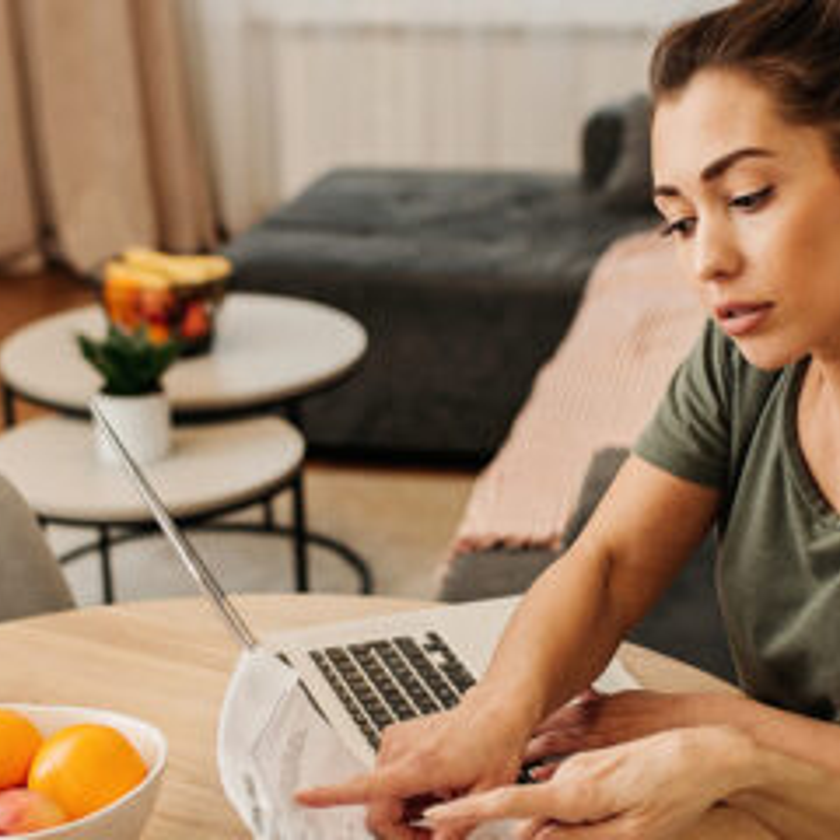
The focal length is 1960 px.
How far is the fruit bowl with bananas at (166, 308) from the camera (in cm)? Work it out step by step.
Opposite edges: (99, 277), (232, 277)
True size ≈ 21.0 cm
Apparent size = 232 - 99 = 133 px
Distance from the camera = focal length × true size / apparent size = 1960 × 21.0 / 133 = 309.5 cm
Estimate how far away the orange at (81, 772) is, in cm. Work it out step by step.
Opposite edges: (43, 798), (128, 736)
True size ≈ 6.7 cm
Apparent size = √((128 - 43)² + (798 - 736)²) = 105 px
Distance from the camera = focal length × true size / apparent size = 1960 × 6.7 / 105 = 125.1 cm
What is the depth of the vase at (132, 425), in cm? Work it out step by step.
Opposite edges: (93, 413), (170, 413)
True size ≈ 11.0 cm
Apparent size = 170 - 93 = 77 px
Distance from the camera = focal length × true size / apparent size = 1960 × 11.0 / 77 = 280.0 cm
